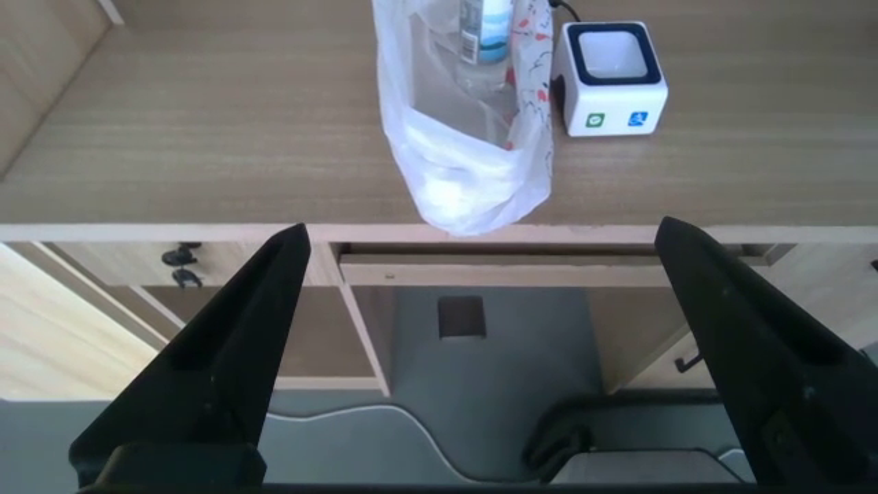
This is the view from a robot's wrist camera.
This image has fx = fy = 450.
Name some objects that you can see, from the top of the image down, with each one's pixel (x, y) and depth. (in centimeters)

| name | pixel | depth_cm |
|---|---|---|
| plastic water bottle | [484, 25] | 44.0 |
| white plastic bag | [469, 166] | 32.9 |

